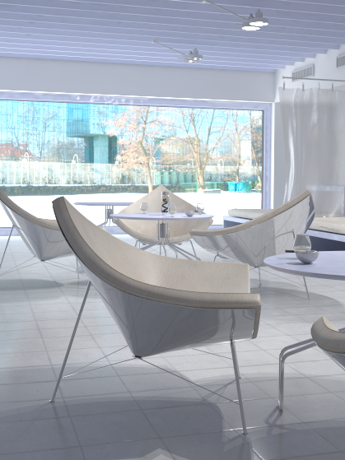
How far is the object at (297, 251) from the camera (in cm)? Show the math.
Endpoints: (284, 251), (309, 251)
True size ≈ 8.5 cm
Size in the image = 309 - 284 = 25 px
Focal length ≈ 730 px
Depth = focal length * true size / size in the image = 730 * 8.5 / 25 = 248.2 cm
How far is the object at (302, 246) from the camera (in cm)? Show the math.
Endpoints: (301, 233), (301, 260)
True size ≈ 9.7 cm
Size in the image = 260 - 233 = 27 px
Depth = focal length * true size / size in the image = 730 * 9.7 / 27 = 262.3 cm
